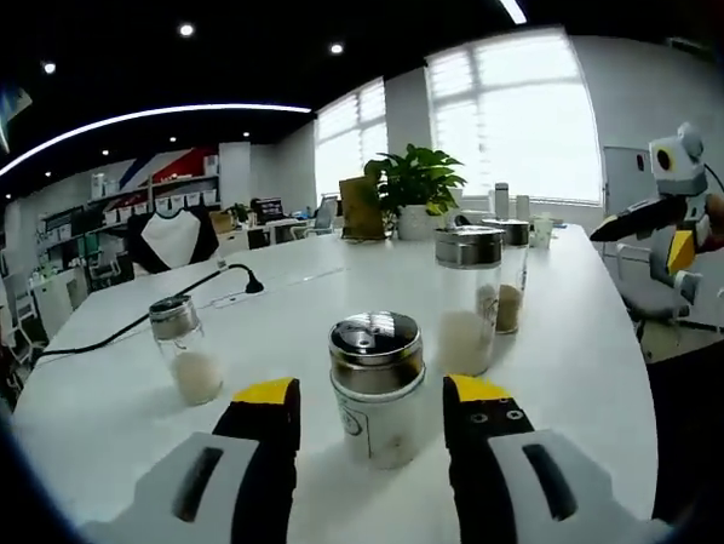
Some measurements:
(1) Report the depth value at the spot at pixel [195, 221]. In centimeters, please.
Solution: 102.6 centimeters.
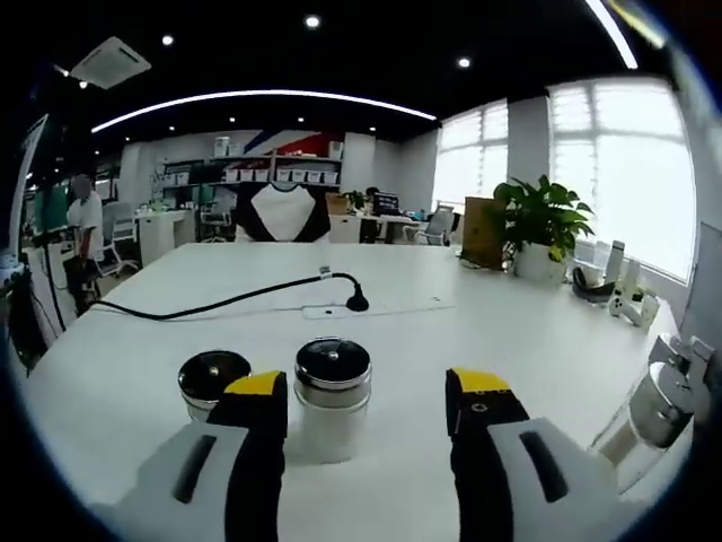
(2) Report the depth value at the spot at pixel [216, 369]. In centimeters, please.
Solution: 9.3 centimeters.
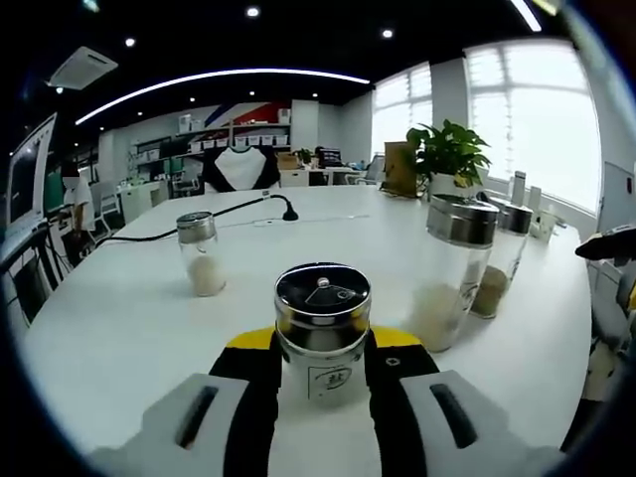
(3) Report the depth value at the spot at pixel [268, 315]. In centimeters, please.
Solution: 18.7 centimeters.
